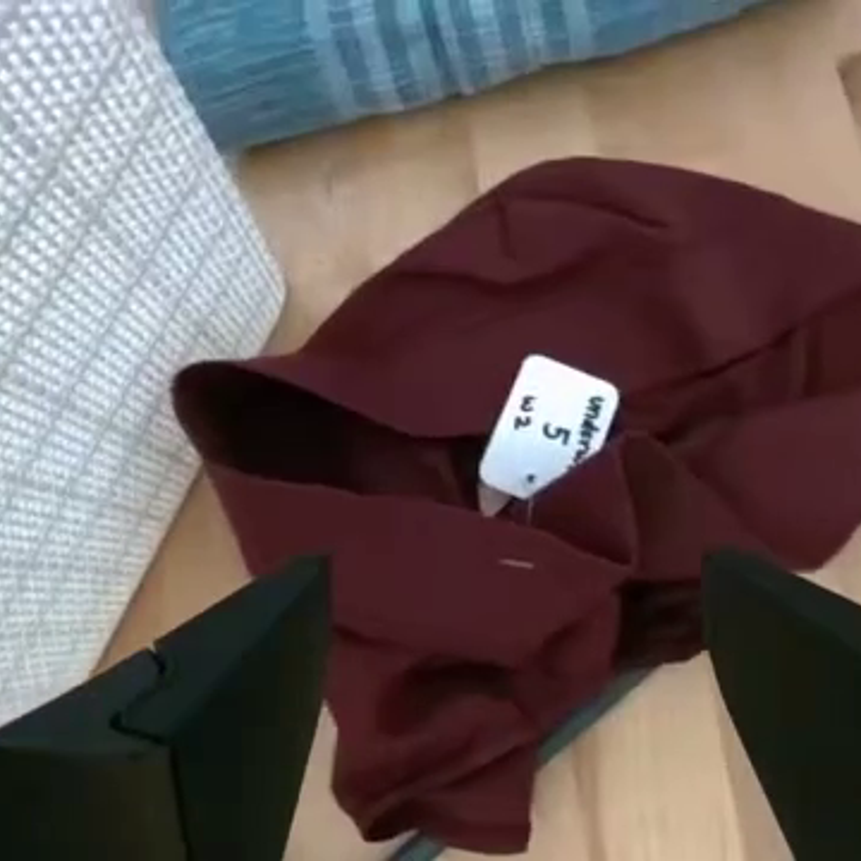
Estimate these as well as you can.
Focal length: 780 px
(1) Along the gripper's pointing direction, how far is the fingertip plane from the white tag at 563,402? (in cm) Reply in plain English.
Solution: The axial distance from the jaws to the white tag at 563,402 is 15.5 cm.
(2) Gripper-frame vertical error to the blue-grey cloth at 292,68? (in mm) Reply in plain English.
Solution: The gripper's vertical error to the blue-grey cloth at 292,68, expressed in its own frame, is 88 mm up.
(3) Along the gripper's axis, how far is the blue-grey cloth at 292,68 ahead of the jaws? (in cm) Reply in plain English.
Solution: Along the gripper's pointing direction, the blue-grey cloth at 292,68 lies ahead of the fingertips by 22.7 cm.
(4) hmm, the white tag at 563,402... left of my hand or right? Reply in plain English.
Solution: To center on the white tag at 563,402, the arm must translate right.
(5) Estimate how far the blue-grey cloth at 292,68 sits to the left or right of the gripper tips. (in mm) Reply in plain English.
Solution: The TCP must translate sideways to align with the blue-grey cloth at 292,68, by 66 mm to the left.
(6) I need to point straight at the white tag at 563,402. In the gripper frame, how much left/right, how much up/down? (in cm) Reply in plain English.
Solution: The in-plane displacement from the gripper axis to the white tag at 563,402 amounts to 3.1 cm to the right and 2.3 cm down.
